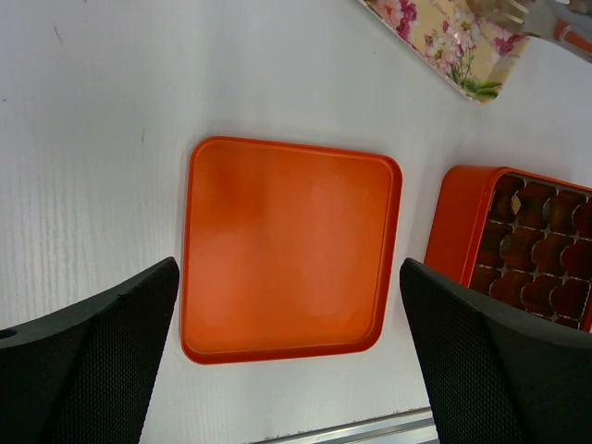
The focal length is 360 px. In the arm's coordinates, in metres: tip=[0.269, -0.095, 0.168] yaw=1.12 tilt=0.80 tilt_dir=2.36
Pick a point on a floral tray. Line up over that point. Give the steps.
Floral tray: pixel (475, 55)
Where the gripper would land: (230, 222)
Gap right in the picture ≈ 0.230 m
Gap up in the picture ≈ 0.150 m
Picture right, in the arm's axes = (cos(yaw), sin(yaw)) = (cos(1.12), sin(1.12)) = (0.436, 0.900)
Picture up, in the arm's axes = (-sin(yaw), cos(yaw)) = (-0.900, 0.436)
Move = gap right * picture right + gap up * picture up = 0.230 * (0.436, 0.900) + 0.150 * (-0.900, 0.436) = (-0.035, 0.272) m
Goal = tip + move = (0.269, -0.095) + (-0.035, 0.272) = (0.234, 0.177) m
Length of the move = sqrt((-0.035)^2 + 0.272^2) = 0.274 m
Lined up before the move (within 0.02 m)? 0.274 >= 0.02, so no
